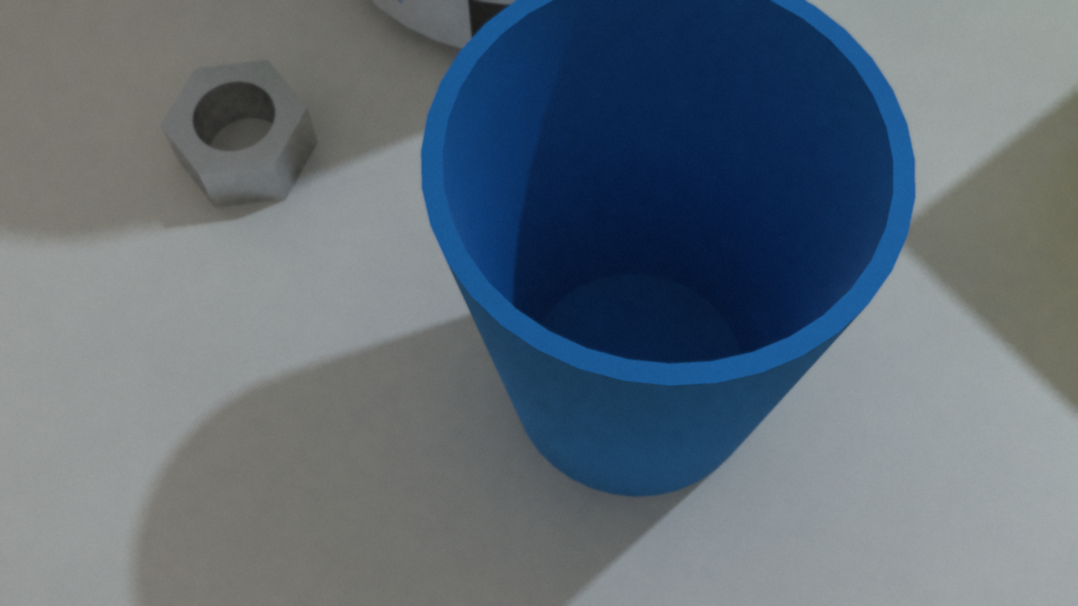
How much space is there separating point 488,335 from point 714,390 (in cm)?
3.5

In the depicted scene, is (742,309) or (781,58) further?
(742,309)

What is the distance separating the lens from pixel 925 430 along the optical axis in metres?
0.250

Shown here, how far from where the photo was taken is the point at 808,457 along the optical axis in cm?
24.8

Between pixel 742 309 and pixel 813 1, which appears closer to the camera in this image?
pixel 742 309

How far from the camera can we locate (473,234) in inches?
7.96

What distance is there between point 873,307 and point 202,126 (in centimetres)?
14.1

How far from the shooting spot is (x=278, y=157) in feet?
0.858

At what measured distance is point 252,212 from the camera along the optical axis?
10.70 inches

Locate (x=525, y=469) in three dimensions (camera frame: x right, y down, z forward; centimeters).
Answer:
(-0.3, 3.1, 24.8)

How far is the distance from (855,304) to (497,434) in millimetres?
97

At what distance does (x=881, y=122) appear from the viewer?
184 millimetres

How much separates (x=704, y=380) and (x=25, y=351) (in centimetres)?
15.3

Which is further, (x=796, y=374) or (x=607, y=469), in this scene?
(x=607, y=469)

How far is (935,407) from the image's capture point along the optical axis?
0.252m

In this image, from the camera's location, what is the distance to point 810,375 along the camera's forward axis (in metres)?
0.255

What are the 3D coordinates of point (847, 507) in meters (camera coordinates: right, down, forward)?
(0.057, 0.038, 0.244)
